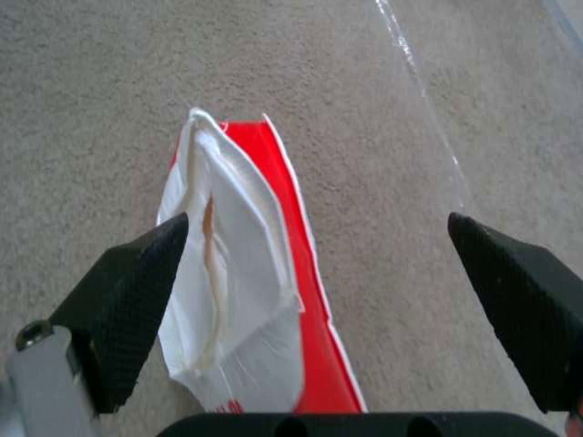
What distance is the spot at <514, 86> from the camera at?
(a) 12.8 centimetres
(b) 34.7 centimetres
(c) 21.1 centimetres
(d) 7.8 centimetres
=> (b)
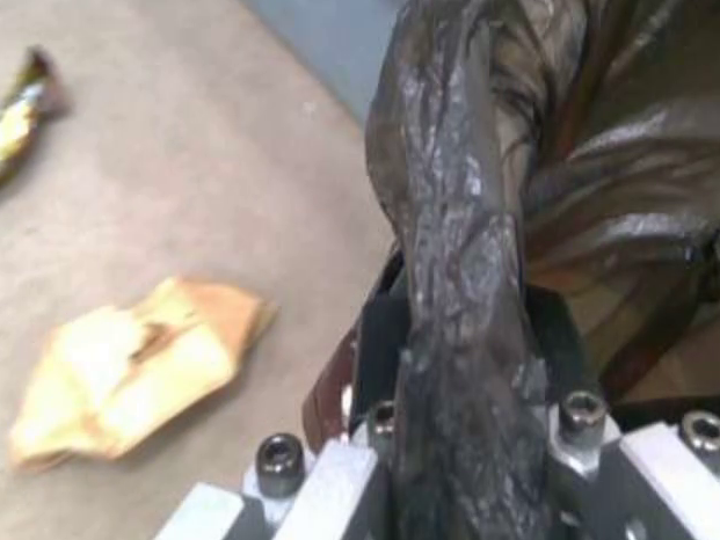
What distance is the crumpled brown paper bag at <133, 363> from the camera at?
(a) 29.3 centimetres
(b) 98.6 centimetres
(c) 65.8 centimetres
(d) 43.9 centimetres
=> (d)
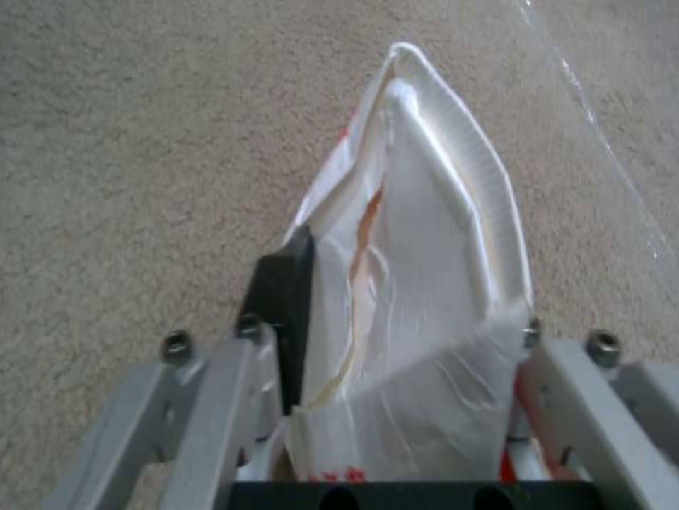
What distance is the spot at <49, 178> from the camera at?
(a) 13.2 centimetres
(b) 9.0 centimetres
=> (a)
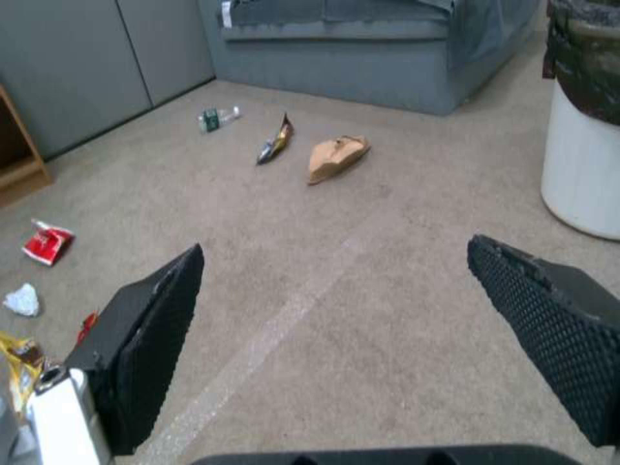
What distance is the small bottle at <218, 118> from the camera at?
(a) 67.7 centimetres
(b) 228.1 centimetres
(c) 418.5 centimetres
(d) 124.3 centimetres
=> (d)
